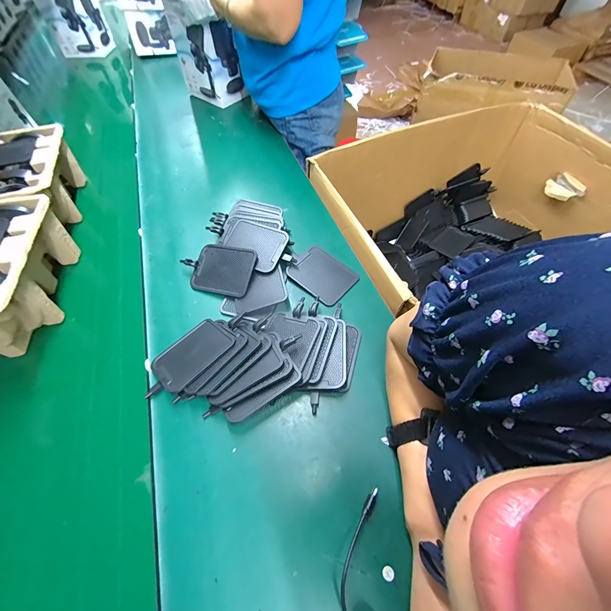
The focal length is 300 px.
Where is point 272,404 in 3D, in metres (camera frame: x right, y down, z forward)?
(-0.041, 0.123, 0.370)

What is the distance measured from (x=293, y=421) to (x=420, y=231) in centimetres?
66.3

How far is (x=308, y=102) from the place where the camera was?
0.670 m

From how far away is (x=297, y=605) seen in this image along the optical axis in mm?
267

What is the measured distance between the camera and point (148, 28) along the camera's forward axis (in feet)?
3.267

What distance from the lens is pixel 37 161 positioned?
19.88 inches

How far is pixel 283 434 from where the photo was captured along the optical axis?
35.4 cm

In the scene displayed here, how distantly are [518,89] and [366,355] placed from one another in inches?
63.23

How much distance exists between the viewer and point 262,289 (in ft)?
1.478

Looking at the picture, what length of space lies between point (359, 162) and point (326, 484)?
2.080ft

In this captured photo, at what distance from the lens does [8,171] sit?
1.669 ft

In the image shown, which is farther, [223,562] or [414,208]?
[414,208]

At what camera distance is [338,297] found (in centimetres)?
45.7

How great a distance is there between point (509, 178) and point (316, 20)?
64.1 cm

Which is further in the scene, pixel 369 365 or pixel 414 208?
pixel 414 208

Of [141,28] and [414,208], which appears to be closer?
[414,208]

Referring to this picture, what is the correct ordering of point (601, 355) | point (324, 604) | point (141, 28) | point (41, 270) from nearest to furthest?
point (601, 355) < point (324, 604) < point (41, 270) < point (141, 28)

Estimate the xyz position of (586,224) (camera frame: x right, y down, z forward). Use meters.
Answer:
(0.673, -0.194, 0.707)

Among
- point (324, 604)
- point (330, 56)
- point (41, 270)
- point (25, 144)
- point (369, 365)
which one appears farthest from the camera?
point (330, 56)

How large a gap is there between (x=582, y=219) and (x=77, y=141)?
2.233m

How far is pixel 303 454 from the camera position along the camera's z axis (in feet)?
1.127

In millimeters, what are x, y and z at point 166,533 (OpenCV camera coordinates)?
(-137, 224, 293)

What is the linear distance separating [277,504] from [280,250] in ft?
1.098
